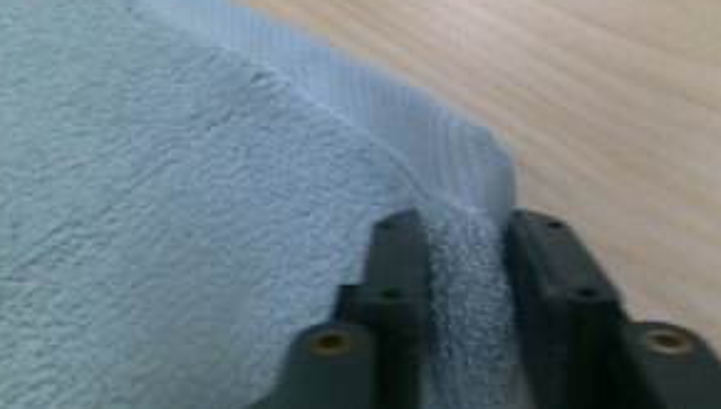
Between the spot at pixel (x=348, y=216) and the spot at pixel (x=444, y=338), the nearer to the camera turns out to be the spot at pixel (x=444, y=338).
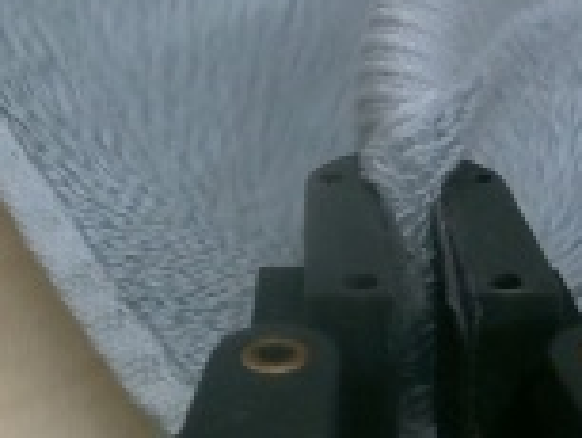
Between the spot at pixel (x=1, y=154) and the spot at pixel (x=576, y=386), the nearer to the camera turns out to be the spot at pixel (x=576, y=386).
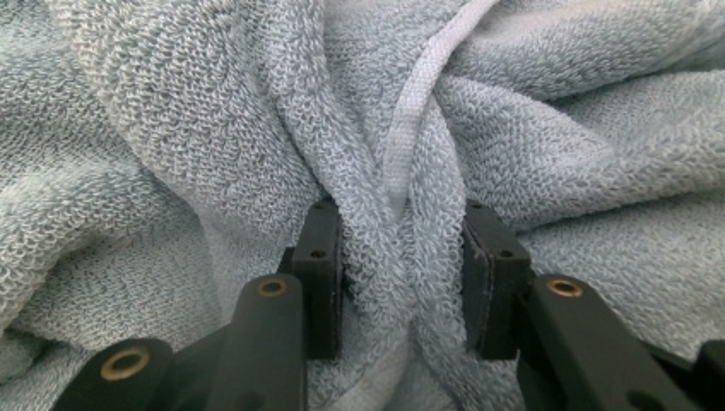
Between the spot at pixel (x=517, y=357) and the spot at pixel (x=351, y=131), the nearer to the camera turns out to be the spot at pixel (x=517, y=357).
